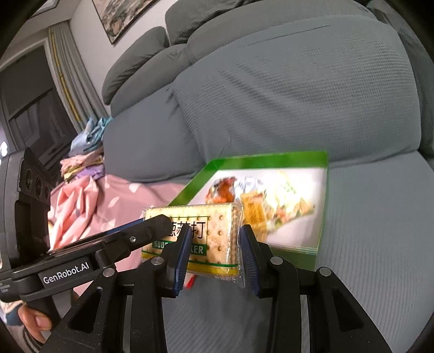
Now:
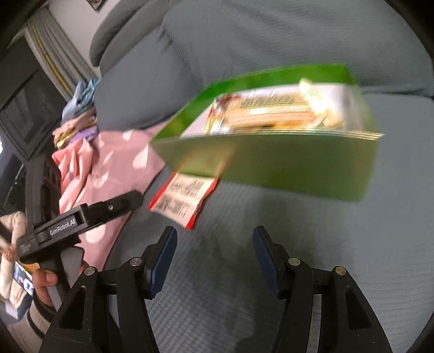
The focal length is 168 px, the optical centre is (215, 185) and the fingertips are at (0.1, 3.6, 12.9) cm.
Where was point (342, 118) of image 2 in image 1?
[314, 205]
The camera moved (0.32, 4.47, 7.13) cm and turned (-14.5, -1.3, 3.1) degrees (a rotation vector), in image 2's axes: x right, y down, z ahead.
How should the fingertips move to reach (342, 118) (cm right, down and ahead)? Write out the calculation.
In image 1: (314, 205)
Lens distortion: too large to triangulate
Depth by eye: about 14.6 cm
Right of the camera: about 15.3 cm
Down from the camera: about -8.0 cm
Offset = (right, down, depth) - fingertips = (15.3, -8.0, 14.6) - (0.1, 3.6, 12.9) = (15.2, -11.6, 1.7) cm
Would the fingertips close on that exact spot? no
